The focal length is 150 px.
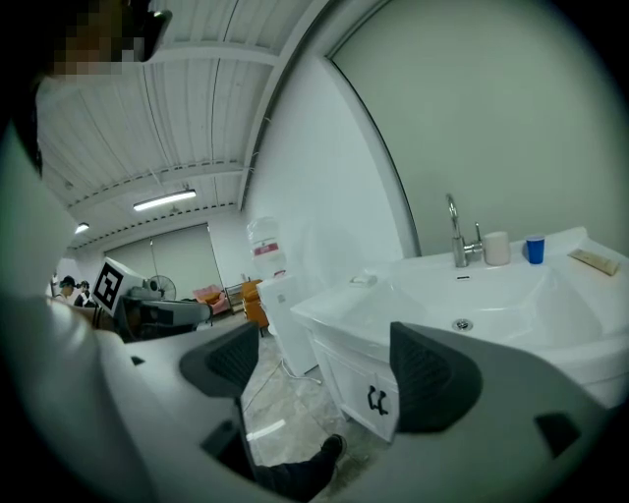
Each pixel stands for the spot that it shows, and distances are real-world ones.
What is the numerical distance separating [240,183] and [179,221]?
7.700ft

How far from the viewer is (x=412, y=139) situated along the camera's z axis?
22.45 inches

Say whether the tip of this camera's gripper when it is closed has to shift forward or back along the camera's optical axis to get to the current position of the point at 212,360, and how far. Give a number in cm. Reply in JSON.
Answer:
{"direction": "back", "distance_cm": 6.2}

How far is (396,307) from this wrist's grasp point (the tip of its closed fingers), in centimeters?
36.4

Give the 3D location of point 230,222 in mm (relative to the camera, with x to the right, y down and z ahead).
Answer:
(-2570, -814, 4016)

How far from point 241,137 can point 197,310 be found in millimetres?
2691

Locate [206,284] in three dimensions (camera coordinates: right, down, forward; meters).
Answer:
(-3.073, 0.969, 3.539)

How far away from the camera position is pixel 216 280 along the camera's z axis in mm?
3687

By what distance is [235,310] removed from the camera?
10.967 feet

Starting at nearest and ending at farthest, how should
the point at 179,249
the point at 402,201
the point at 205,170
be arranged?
the point at 402,201 < the point at 205,170 < the point at 179,249

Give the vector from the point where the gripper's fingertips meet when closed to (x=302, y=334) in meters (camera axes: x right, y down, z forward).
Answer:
(-0.109, 0.618, 0.971)

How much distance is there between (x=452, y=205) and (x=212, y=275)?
477.6 cm

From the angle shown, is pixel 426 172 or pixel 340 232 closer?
pixel 426 172

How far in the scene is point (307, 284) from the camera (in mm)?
1594

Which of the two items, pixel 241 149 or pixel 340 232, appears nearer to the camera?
pixel 340 232

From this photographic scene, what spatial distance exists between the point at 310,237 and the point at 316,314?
3.053ft

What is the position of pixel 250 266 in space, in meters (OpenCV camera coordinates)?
(-1.948, 0.495, 4.100)

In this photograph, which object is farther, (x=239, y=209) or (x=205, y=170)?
(x=239, y=209)

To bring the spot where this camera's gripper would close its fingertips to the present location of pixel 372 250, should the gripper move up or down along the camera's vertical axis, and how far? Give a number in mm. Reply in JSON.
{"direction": "up", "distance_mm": 52}

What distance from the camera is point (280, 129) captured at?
131.8 centimetres

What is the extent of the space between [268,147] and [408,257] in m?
2.030

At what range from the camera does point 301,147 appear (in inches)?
43.60

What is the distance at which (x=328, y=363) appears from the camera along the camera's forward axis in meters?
0.487

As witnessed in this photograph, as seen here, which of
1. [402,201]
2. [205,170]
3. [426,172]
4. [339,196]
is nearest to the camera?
[426,172]

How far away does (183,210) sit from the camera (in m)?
3.208

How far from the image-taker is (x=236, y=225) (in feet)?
13.410

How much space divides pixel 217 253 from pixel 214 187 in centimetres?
184.3
